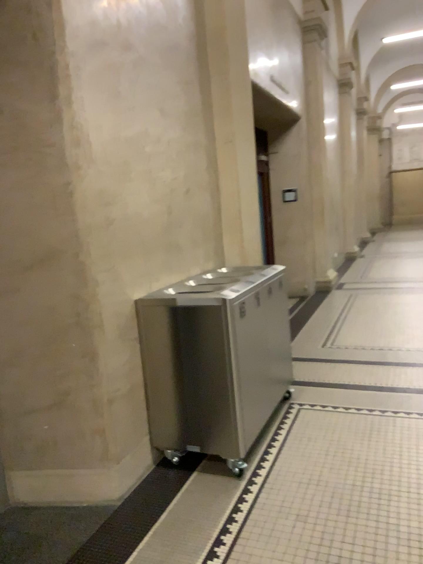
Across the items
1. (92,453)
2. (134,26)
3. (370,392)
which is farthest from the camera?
(370,392)

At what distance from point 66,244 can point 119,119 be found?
78cm

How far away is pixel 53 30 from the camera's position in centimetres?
214

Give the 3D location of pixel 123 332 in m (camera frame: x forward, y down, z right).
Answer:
(2.55, 0.28, -0.48)

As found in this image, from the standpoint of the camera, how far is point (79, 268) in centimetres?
229

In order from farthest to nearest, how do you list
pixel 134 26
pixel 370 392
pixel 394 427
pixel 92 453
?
pixel 370 392
pixel 394 427
pixel 134 26
pixel 92 453

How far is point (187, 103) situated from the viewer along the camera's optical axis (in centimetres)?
339

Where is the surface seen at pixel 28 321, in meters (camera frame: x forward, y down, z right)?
(2.37, 0.21, -0.92)

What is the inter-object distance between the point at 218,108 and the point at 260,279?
1.64 metres

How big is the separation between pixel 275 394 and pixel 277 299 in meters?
0.65

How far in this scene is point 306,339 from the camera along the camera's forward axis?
195 inches

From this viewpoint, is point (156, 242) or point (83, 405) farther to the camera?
point (156, 242)

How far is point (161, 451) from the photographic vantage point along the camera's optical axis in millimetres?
2828

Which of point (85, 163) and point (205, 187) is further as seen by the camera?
point (205, 187)

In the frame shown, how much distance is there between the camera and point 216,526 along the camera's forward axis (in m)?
2.21

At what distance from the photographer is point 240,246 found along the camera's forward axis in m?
4.05

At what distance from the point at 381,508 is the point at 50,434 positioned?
1.67m

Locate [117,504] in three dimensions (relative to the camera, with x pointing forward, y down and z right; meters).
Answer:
(2.43, 1.15, -0.49)

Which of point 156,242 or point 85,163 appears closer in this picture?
point 85,163

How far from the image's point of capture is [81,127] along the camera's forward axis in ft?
7.43

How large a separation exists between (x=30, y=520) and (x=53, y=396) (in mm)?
628

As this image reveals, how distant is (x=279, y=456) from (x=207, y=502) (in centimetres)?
56

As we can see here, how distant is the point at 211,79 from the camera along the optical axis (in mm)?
3703
